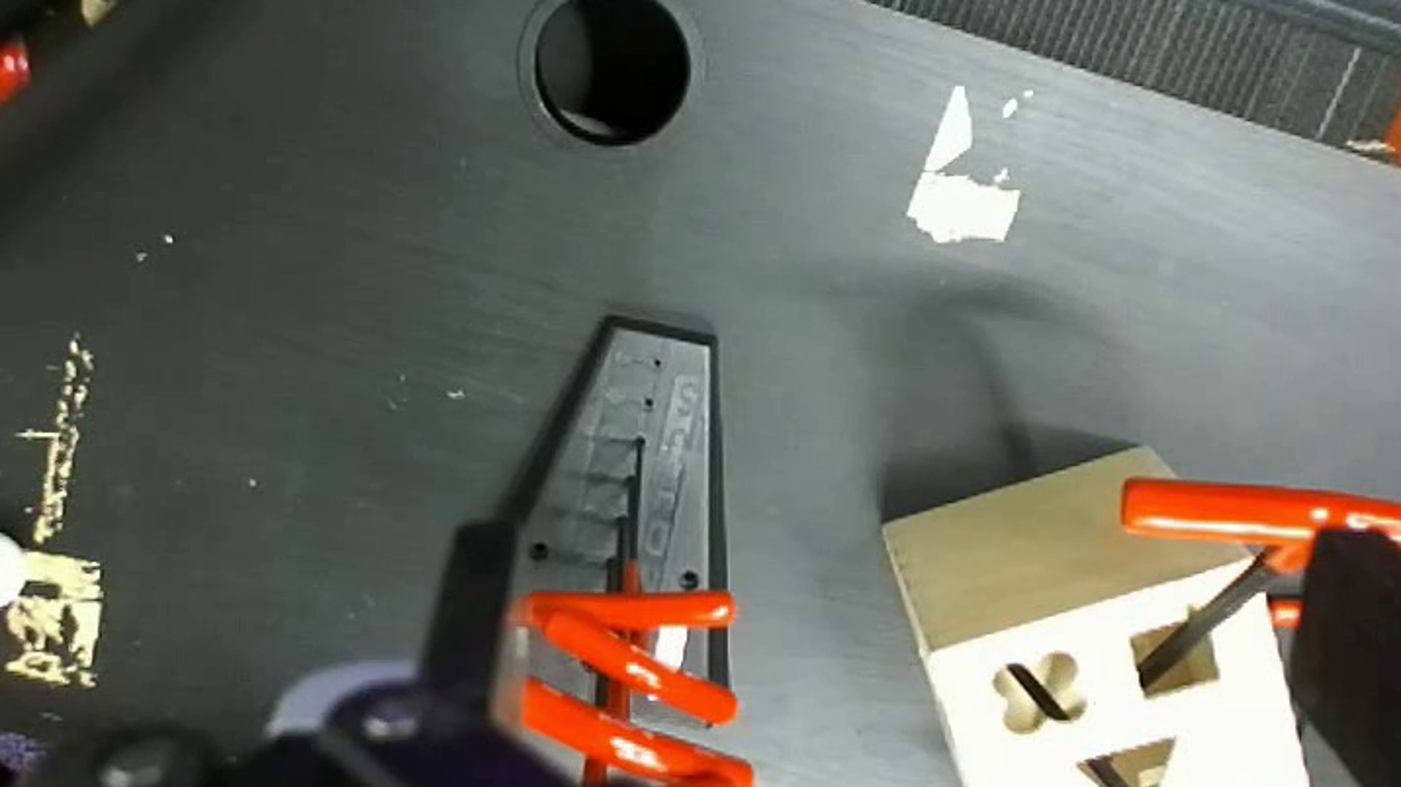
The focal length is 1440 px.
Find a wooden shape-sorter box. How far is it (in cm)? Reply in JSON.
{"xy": [1039, 588], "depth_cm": 62.5}
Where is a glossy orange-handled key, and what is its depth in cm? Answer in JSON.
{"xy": [1169, 509], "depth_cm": 48.9}
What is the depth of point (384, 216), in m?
0.696
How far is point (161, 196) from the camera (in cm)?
69.4
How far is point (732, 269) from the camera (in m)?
0.701
